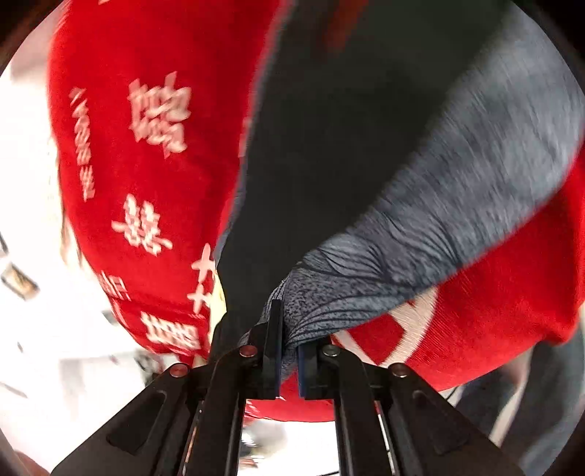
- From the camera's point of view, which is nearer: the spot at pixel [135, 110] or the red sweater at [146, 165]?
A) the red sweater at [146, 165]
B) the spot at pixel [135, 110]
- B
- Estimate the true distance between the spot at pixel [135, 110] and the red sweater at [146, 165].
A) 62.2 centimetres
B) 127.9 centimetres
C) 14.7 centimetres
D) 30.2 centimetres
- C
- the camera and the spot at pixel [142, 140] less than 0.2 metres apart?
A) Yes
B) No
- B
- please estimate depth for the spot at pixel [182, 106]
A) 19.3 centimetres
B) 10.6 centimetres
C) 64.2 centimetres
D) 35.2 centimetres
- D
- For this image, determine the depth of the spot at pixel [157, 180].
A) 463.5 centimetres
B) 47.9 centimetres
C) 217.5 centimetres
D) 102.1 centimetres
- B
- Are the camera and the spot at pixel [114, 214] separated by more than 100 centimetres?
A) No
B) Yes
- A
